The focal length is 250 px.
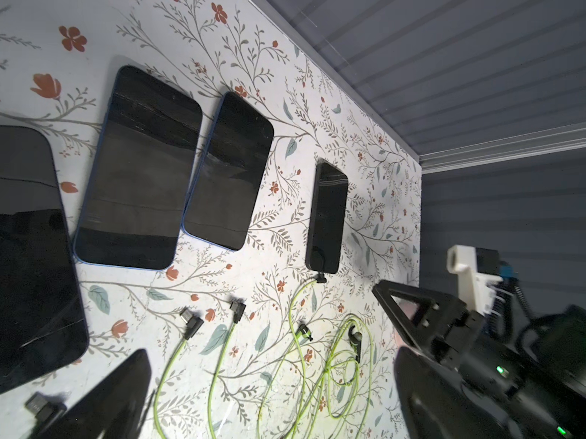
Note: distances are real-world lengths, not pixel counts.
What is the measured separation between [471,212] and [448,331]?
0.488 meters

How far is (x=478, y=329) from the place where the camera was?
0.273 meters

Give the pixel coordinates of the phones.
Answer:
(140,170)

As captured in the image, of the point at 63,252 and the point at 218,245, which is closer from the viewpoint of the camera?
the point at 63,252

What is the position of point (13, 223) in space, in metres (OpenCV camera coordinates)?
(-0.171, 0.002, 0.135)

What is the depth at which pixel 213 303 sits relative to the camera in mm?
239

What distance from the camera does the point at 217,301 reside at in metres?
0.242

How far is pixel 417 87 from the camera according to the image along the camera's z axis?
48.1 centimetres

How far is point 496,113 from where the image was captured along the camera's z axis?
21.05 inches

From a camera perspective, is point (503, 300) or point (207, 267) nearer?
point (207, 267)

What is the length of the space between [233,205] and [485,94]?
50.8 centimetres

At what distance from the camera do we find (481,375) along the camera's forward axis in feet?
0.904

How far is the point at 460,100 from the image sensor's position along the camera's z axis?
50.5 cm

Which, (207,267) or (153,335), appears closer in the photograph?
(153,335)

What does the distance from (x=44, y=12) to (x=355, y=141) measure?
1.338 ft

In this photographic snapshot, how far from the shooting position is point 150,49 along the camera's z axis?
0.669 ft

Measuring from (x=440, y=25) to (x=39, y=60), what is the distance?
0.452 metres

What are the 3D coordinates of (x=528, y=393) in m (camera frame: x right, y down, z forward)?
(0.226, 0.158, 0.264)
